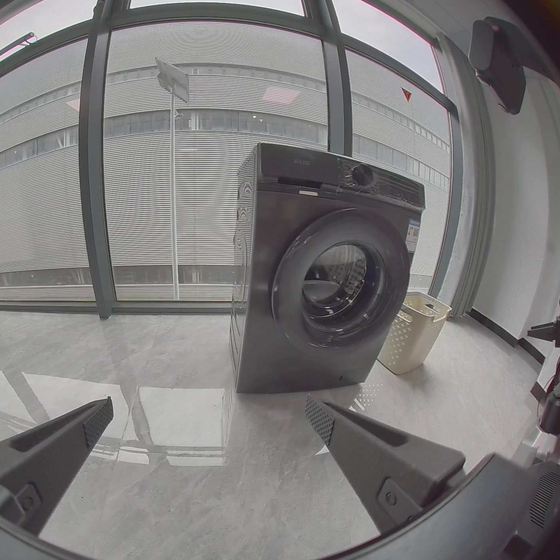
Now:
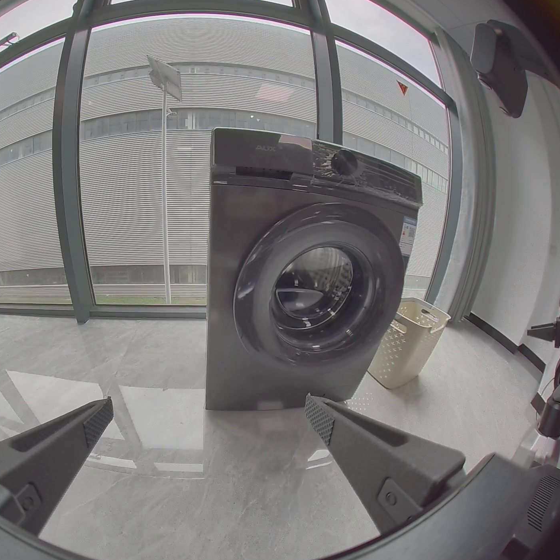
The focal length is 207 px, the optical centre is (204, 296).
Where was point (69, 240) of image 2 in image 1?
[94, 238]
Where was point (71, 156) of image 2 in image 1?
[96, 156]
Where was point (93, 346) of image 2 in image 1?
[119, 340]
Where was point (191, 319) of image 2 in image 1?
[211, 314]
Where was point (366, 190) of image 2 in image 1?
[378, 198]
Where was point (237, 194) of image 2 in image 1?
[278, 200]
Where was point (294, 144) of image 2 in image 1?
[324, 159]
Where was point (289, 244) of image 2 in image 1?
[318, 242]
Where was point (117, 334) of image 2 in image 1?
[141, 328]
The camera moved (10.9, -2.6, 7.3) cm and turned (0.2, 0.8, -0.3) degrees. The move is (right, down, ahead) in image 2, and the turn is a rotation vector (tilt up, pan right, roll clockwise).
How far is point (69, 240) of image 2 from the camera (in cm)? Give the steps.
Same point in image 1: (94, 238)
Lens distortion: too large to triangulate
Estimated depth ≈ 103.3 cm
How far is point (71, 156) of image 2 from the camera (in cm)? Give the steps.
Same point in image 1: (96, 156)
Lens distortion: too large to triangulate
Estimated depth ≈ 90.1 cm
